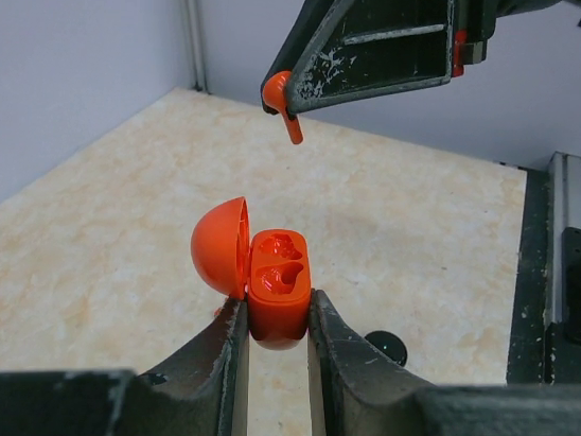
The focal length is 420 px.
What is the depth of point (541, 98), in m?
0.668
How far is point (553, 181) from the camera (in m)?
0.656
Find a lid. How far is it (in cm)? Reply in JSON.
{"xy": [221, 239], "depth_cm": 12.5}
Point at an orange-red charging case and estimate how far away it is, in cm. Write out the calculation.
Pixel: (267, 267)
Opposite edges: (211, 210), (306, 320)
Span in the image = √((306 − 211)² + (320 − 210)²) = 145 px
True span ≈ 4.7 cm
Depth = focal length × true span / span in the image = 420 × 4.7 / 145 = 13.6 cm
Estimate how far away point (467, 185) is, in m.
0.652
